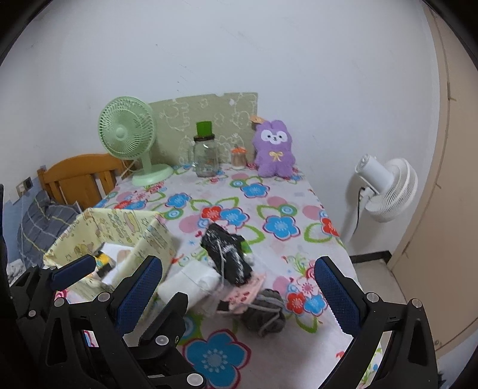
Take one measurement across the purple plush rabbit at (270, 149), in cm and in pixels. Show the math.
Physical span ~ 12.1 cm
Edge pixels: (256, 151), (291, 147)
Span in the image = sqrt((291 - 256)**2 + (151 - 147)**2) = 35 px
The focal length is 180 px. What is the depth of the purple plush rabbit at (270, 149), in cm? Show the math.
Distance = focal length * physical span / span in the image = 180 * 12.1 / 35 = 62.2 cm
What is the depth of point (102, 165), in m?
0.711
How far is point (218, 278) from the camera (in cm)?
23.6
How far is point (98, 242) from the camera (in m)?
0.311
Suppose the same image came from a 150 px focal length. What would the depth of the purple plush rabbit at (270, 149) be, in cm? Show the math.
Distance = focal length * physical span / span in the image = 150 * 12.1 / 35 = 51.9 cm
